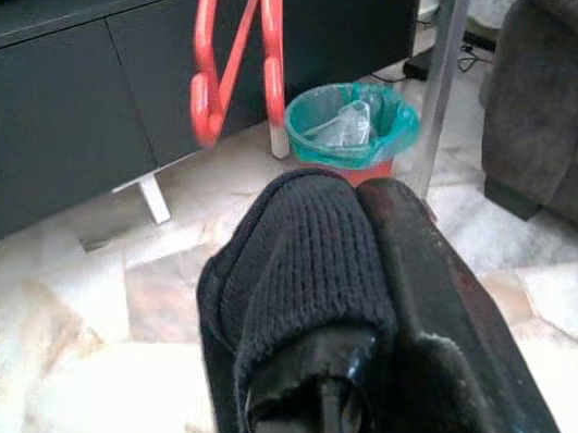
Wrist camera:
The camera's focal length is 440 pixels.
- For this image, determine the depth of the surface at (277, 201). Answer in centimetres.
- Around 8.6 centimetres.
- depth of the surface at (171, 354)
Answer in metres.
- Around 0.851 metres.
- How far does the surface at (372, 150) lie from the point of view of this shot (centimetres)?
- Around 82.0 centimetres.
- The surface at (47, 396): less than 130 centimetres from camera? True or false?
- True.
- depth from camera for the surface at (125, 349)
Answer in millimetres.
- Around 867 millimetres.
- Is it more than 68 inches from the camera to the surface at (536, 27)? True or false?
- False.
